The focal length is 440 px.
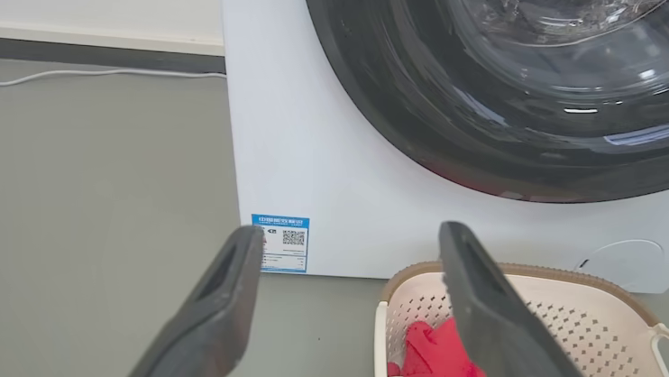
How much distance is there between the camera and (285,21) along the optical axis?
0.354m

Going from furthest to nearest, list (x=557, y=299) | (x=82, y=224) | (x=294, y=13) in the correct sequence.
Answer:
(x=82, y=224)
(x=557, y=299)
(x=294, y=13)

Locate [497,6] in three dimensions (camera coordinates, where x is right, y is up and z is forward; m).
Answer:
(0.135, 0.152, 0.353)

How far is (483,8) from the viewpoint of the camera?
0.353 metres

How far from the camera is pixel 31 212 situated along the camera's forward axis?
71.2cm

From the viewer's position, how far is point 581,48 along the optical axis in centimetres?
36.9

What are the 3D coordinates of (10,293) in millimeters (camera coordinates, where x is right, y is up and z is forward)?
(-442, -143, 611)

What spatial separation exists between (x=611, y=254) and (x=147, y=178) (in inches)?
28.95

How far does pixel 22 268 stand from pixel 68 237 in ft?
0.234

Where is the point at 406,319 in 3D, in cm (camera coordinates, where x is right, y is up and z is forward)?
(8.2, -15.1, 51.2)

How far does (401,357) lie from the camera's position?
0.504 meters

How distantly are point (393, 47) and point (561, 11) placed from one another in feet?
0.490

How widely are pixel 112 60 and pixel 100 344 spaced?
2.386 ft

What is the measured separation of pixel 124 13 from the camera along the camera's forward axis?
1.034 m

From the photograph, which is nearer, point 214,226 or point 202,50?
point 214,226

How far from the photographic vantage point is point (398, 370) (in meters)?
0.491

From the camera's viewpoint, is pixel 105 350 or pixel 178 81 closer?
pixel 105 350

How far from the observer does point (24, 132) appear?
84.6 centimetres

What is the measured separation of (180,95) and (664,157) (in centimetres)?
86.9

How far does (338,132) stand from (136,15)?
0.838m

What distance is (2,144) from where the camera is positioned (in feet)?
2.683

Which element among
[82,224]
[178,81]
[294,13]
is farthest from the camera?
[178,81]

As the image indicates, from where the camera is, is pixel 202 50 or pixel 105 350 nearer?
pixel 105 350
